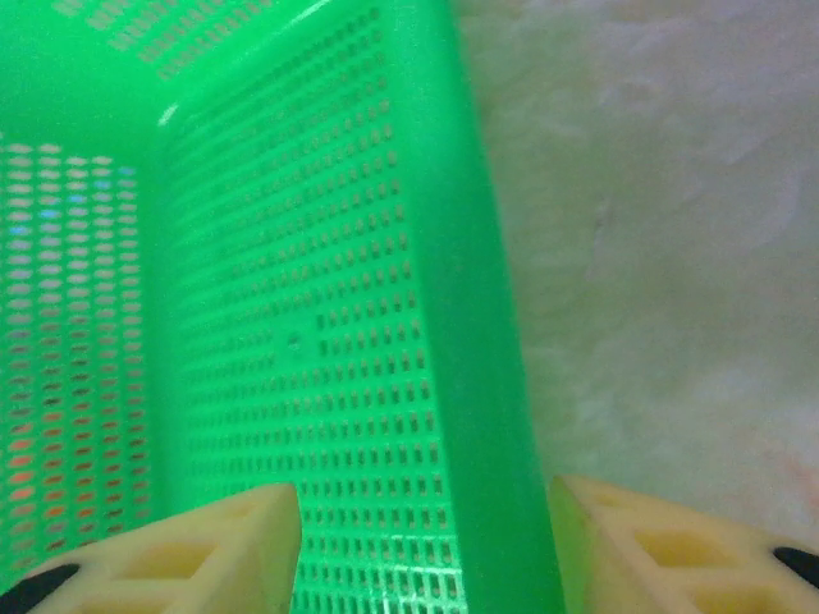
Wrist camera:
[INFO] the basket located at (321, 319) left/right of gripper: Left
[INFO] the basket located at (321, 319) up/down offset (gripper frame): 29 mm down
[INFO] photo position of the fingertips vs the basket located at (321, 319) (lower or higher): Lower
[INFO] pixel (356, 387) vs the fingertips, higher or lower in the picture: Higher
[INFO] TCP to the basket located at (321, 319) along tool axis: 139 mm
